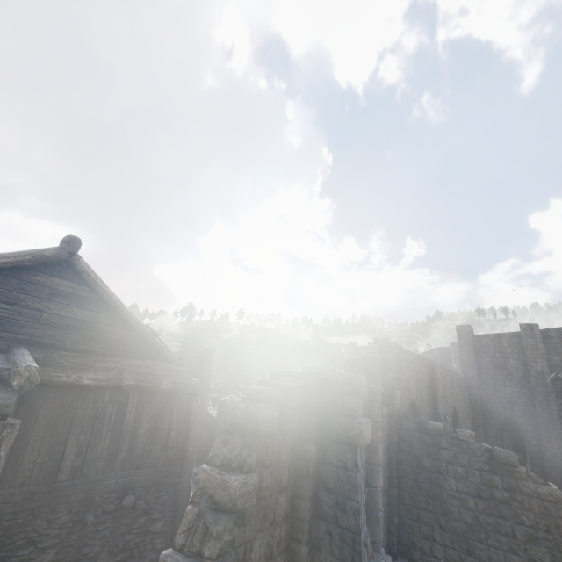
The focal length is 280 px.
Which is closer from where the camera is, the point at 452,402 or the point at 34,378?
the point at 34,378

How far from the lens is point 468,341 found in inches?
1077

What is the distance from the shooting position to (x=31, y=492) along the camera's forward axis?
6.14 meters

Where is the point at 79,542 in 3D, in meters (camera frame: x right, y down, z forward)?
(-4.72, 6.12, 6.59)

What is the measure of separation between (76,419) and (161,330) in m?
66.0

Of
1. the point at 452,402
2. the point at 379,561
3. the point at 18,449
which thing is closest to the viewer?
the point at 379,561

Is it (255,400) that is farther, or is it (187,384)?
(187,384)

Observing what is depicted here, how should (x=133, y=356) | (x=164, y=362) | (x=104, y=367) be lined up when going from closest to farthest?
(x=104, y=367), (x=133, y=356), (x=164, y=362)

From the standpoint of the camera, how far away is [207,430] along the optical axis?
64.0 ft

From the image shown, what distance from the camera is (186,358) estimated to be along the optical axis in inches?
1854

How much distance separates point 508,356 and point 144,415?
29.9m

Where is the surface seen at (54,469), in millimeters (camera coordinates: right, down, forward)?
(-5267, 4370, 6520)

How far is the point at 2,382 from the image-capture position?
4.81 m

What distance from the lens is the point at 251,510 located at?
4426mm

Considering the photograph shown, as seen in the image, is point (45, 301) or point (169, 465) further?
point (169, 465)

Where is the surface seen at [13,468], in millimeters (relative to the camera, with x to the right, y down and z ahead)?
(-5769, 4045, 6062)

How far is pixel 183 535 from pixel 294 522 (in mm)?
2471

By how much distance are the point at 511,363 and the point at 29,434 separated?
3225 cm

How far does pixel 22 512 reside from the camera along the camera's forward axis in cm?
600

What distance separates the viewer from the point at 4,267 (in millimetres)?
6473

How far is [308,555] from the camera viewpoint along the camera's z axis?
5227 mm

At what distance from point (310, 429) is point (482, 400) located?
2729 centimetres

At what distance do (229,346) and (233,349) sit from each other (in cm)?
132
